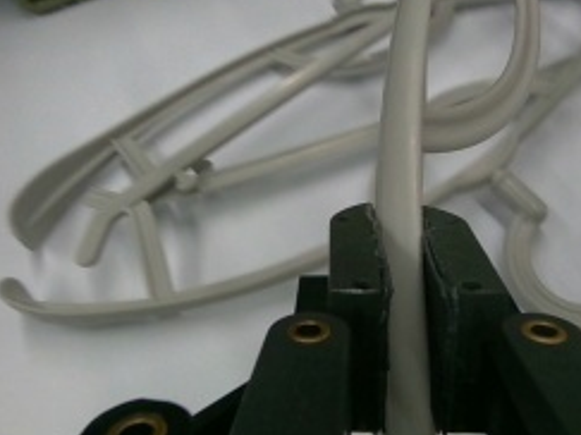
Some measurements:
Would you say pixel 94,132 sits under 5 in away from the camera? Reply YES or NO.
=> NO
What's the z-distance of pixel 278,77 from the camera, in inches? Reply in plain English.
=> About 12.3 in.
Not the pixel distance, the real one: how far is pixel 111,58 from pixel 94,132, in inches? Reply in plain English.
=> Straight line: 2.5 in.
